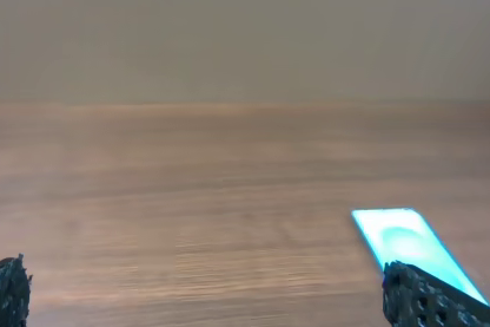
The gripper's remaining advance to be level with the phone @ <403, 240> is 8.1 inches.
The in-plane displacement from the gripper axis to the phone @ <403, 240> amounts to 6.9 inches right and 6.3 inches down.
